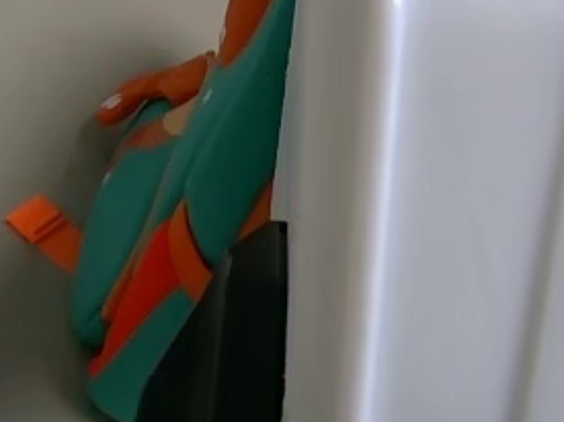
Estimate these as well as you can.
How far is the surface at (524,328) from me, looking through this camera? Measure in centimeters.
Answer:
about 6.9 centimeters
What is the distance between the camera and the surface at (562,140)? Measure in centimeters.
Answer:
about 6.5 centimeters
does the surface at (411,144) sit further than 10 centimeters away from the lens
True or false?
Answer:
false
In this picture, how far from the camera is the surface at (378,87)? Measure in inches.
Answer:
about 2.5 inches
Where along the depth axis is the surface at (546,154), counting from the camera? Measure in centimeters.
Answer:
about 6.6 centimeters
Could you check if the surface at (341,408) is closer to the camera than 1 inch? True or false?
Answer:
false
